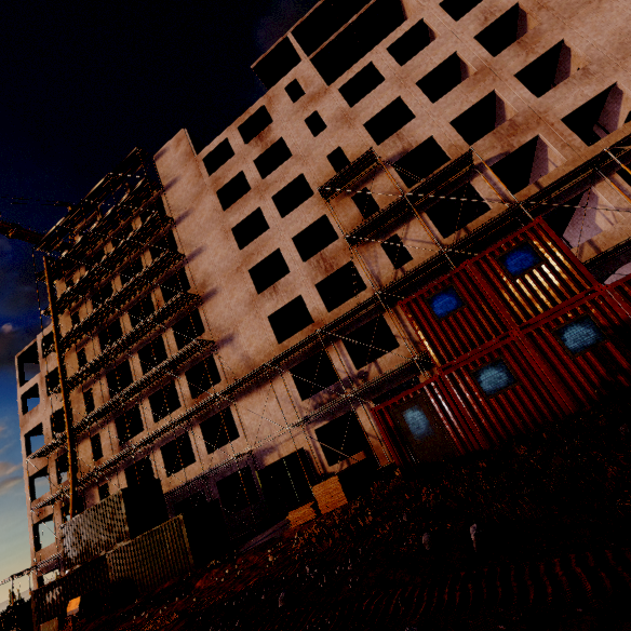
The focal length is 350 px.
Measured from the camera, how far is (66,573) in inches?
802

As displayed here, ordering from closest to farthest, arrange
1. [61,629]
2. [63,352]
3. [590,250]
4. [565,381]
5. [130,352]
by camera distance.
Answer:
[565,381]
[590,250]
[61,629]
[130,352]
[63,352]

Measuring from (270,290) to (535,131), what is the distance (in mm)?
17879

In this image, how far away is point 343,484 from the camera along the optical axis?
13129mm

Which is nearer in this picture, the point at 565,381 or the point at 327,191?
the point at 565,381

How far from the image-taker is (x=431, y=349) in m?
10.8

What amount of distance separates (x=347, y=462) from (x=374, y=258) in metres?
11.9

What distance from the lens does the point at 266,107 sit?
27319 millimetres

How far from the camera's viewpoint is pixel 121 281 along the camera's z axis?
103 ft

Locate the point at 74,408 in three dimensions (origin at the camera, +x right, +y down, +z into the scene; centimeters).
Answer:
(-2103, 814, 3091)

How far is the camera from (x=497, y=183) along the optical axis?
1842cm

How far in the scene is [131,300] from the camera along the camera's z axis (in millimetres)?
30213

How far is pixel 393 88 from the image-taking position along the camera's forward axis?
2243 cm

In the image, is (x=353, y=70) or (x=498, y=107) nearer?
(x=498, y=107)

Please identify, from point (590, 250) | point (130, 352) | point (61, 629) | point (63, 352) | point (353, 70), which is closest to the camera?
point (590, 250)

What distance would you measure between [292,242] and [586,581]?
73.9 feet

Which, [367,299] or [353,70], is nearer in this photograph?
[367,299]

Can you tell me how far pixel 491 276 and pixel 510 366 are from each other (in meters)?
2.76

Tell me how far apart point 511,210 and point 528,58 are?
9.89 metres

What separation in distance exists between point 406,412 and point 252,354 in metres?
14.6

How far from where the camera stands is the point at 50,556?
2612 centimetres

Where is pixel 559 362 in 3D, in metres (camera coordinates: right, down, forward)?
(6.63, 1.27, 9.23)

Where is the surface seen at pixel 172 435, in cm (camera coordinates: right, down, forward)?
(-1029, 867, 2537)
